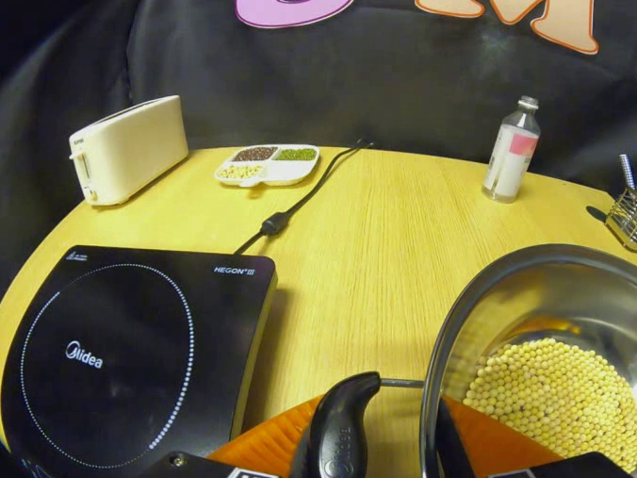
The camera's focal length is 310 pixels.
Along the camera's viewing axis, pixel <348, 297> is 261 mm out.
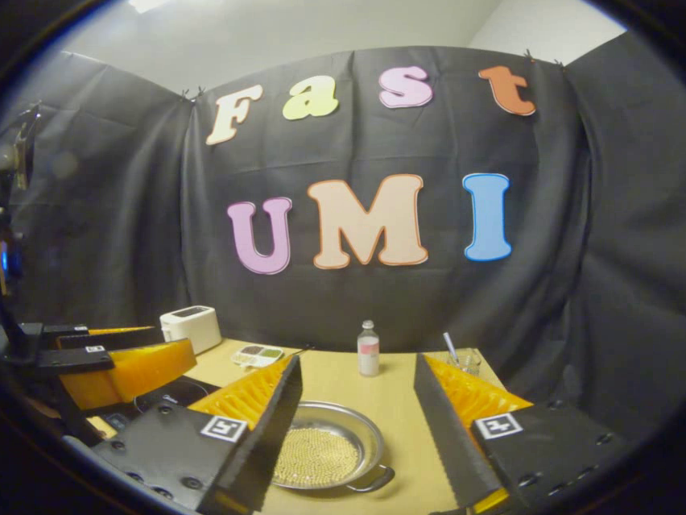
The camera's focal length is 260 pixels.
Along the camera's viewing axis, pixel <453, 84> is 730 mm out.
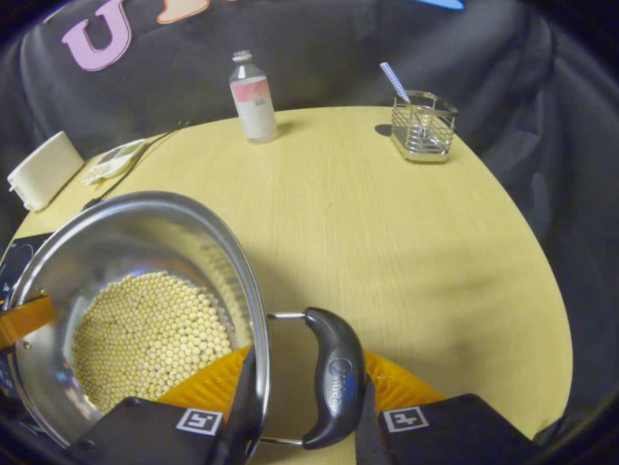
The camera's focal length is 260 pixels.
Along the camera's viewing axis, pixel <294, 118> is 493 mm out.
